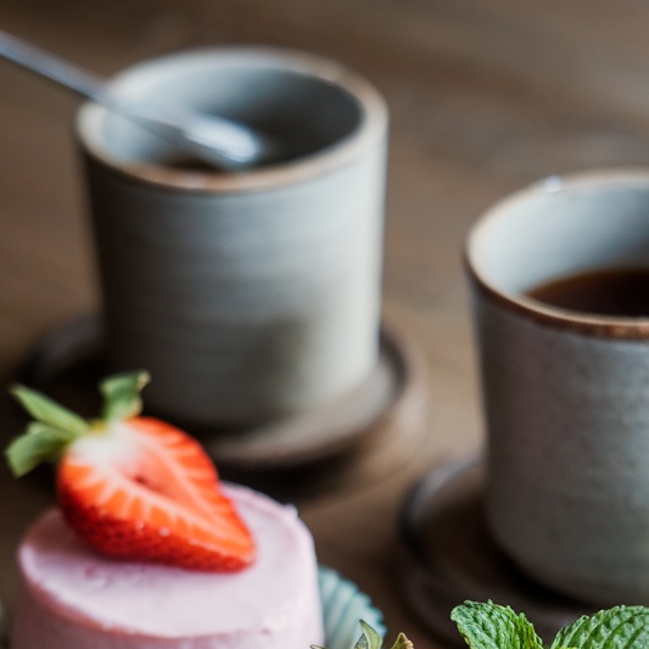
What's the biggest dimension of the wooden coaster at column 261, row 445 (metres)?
around 0.091 m
